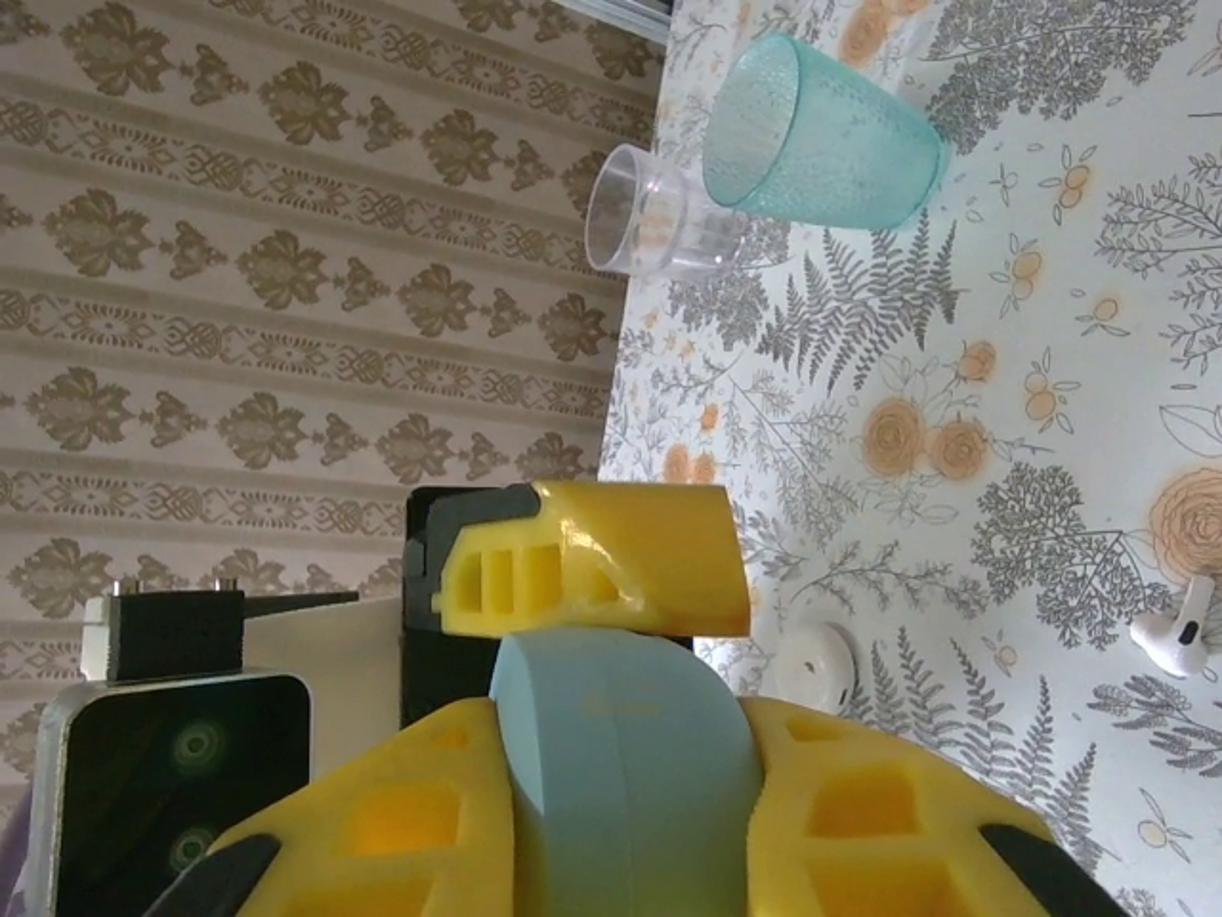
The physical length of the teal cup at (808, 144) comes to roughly 11.4 cm.
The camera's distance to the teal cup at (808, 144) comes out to 31.6 cm.
